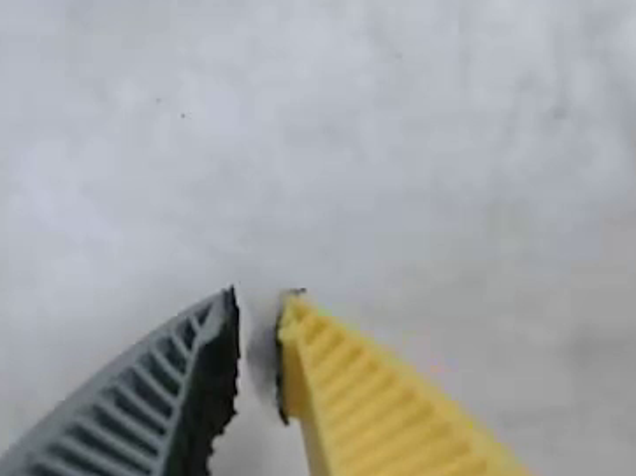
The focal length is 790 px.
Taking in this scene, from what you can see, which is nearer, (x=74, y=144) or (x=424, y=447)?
(x=424, y=447)

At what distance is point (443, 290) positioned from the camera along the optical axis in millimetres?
151

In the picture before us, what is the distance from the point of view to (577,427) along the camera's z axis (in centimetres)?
14.3

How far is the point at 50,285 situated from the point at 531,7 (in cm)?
11.4

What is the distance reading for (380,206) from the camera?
15.7 centimetres

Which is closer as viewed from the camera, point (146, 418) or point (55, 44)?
point (146, 418)

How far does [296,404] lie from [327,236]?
0.044 m

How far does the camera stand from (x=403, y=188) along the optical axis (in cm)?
15.7

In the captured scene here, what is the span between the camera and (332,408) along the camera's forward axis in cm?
10.8

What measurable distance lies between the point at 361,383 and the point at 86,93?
98 millimetres

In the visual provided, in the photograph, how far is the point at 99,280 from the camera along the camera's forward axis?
6.36 inches

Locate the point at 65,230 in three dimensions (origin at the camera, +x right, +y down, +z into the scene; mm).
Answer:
(-53, -1, 165)

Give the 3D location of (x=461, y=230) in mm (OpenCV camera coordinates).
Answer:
(27, -1, 153)

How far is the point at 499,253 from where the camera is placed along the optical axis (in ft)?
0.496

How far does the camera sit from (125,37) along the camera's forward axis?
0.570 ft

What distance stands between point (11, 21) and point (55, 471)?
0.411 ft

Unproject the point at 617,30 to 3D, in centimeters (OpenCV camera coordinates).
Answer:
(5.9, -4.1, 15.7)

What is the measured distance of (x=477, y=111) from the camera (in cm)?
15.8

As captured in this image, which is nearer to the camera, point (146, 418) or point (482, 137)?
point (146, 418)

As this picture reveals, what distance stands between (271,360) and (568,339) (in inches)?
2.14

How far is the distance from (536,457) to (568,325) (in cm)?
2.4
